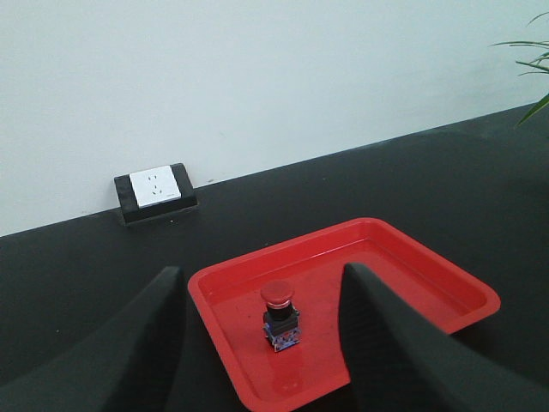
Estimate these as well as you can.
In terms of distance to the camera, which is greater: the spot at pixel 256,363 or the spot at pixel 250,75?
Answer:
the spot at pixel 250,75
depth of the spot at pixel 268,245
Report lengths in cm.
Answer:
72.0 centimetres
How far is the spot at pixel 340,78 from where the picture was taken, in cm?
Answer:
102.9 centimetres
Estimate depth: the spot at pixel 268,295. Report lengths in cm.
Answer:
47.3 centimetres
